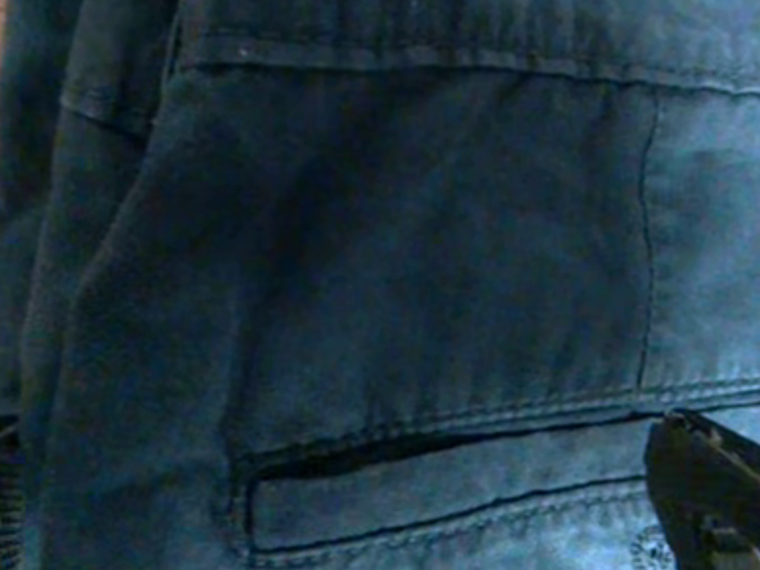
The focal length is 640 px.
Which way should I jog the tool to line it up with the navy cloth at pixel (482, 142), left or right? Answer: Right
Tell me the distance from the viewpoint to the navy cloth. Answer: 12.9 cm
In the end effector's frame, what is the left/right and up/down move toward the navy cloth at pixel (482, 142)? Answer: Right by 2.9 cm / up by 3.0 cm
